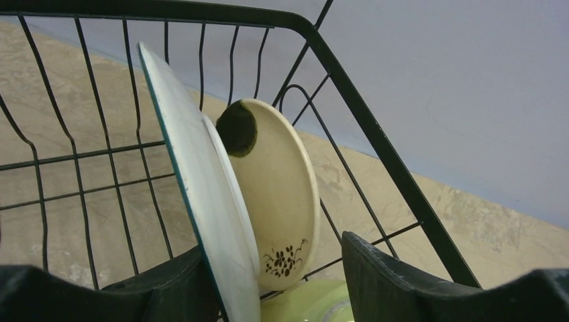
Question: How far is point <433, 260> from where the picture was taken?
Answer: approximately 14.2 in

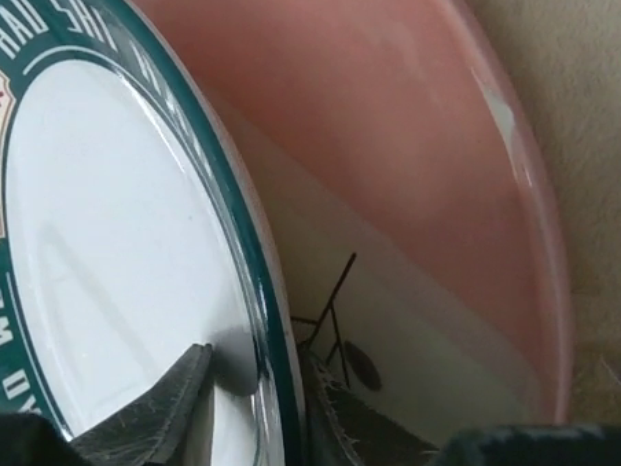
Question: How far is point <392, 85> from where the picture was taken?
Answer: approximately 4.6 in

